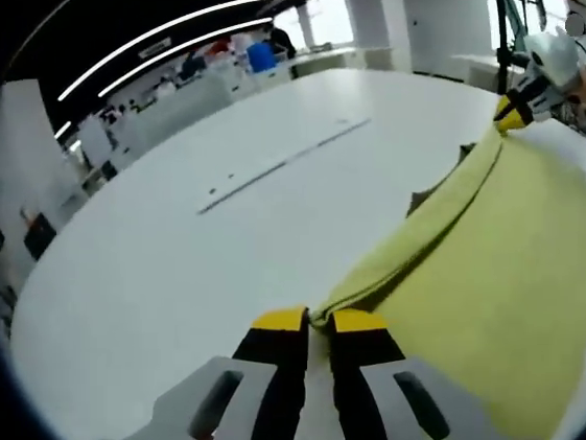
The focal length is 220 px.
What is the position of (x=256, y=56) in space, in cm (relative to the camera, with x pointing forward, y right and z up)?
(189.9, -44.5, 174.0)

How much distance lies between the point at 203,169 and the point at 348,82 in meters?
0.490

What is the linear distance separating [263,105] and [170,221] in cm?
44.3

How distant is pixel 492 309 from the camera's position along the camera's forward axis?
0.290 feet

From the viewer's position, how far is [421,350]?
96 millimetres

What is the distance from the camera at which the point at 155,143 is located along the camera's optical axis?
0.789 m

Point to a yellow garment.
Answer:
(506,281)

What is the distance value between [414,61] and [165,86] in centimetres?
571.1

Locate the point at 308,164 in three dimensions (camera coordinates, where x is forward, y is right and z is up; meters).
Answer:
(0.264, 0.018, 0.067)

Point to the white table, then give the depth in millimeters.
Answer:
(182, 271), 198 millimeters

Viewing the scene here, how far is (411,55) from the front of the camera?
307.6cm

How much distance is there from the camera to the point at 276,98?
0.577m

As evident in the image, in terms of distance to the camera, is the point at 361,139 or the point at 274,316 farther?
the point at 361,139

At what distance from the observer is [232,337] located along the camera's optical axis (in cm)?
14.0

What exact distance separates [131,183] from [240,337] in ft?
1.794

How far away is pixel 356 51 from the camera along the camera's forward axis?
2172mm

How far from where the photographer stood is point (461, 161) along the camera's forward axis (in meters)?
0.188

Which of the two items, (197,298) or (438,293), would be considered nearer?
(438,293)

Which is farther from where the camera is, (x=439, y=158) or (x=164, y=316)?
(x=439, y=158)
